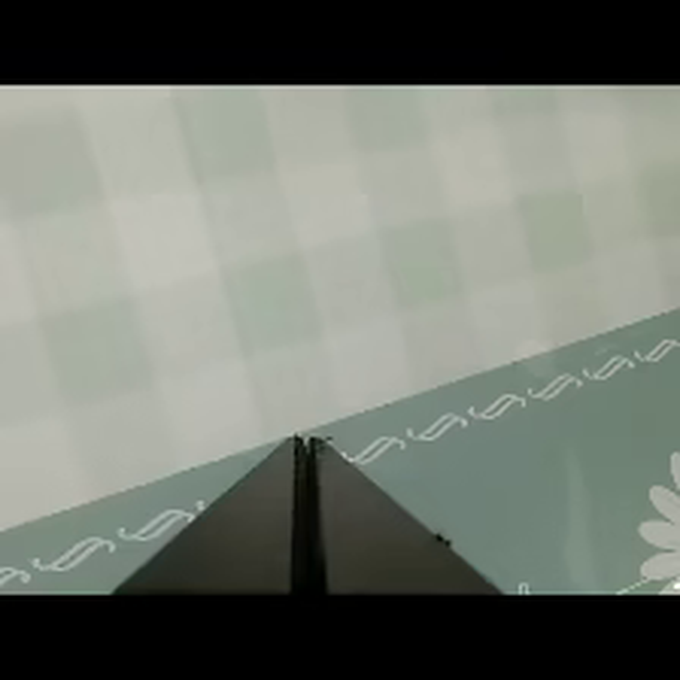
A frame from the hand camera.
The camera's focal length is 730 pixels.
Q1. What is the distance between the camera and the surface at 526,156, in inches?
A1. I'd say 14.6 in.

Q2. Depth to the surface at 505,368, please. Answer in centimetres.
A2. The depth is 36.7 cm.

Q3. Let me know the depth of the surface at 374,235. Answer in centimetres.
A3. Roughly 34.6 cm.

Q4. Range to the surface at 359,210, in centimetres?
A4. Estimated at 34.4 cm.

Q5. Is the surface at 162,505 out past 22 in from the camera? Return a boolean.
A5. false

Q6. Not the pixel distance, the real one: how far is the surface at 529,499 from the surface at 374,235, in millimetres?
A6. Approximately 155 mm.

